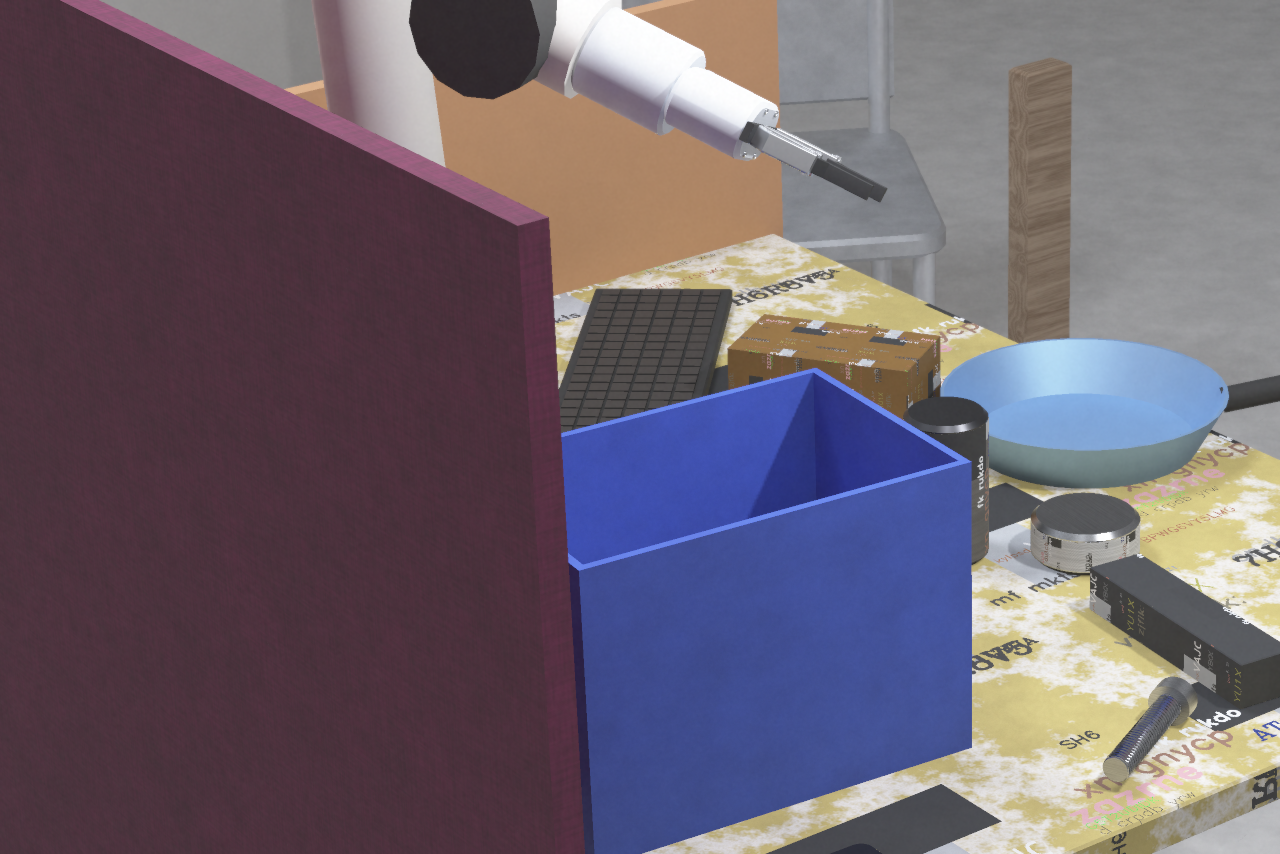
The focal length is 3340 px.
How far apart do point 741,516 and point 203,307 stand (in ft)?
1.529

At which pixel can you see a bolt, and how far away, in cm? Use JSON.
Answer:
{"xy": [1151, 726], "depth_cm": 231.0}

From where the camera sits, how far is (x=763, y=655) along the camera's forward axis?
222.2 cm

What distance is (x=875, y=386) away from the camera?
2816 mm

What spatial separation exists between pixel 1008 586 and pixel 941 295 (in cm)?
251.2

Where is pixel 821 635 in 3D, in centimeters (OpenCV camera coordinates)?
(12.2, 14.0, 224.0)

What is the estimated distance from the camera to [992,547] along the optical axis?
2.633 m

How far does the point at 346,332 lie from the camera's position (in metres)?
1.988

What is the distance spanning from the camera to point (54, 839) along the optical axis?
105.13 inches

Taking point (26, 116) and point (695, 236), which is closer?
point (26, 116)

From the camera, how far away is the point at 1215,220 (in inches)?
208.73

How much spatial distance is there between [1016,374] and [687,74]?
60.8 centimetres

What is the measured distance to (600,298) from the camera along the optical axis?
10.226 feet

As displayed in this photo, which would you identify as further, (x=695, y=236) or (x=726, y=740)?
(x=695, y=236)

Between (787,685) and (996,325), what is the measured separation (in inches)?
108.18

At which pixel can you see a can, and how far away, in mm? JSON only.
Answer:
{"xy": [1083, 532], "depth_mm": 2571}

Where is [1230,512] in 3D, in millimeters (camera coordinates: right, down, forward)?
(473, 69, 2674)

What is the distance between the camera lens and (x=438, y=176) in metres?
1.860

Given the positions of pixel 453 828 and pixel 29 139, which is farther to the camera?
pixel 29 139
